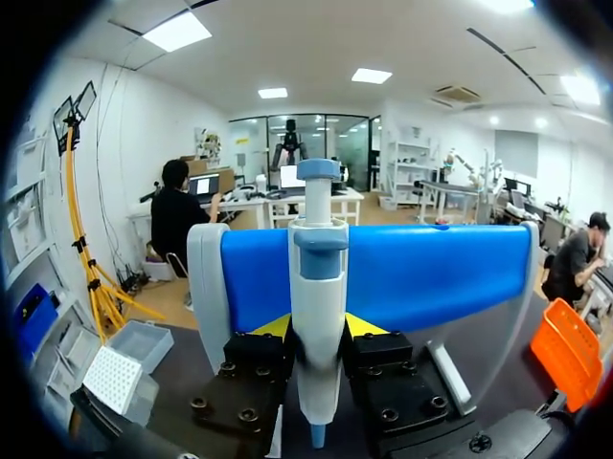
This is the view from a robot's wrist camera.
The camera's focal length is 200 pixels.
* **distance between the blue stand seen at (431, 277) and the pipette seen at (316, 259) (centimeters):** 8
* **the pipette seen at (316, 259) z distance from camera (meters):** 0.07
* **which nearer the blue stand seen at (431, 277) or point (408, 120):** blue stand seen at (431, 277)
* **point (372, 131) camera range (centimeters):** 499
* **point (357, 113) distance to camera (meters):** 4.79
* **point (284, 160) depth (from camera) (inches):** 109
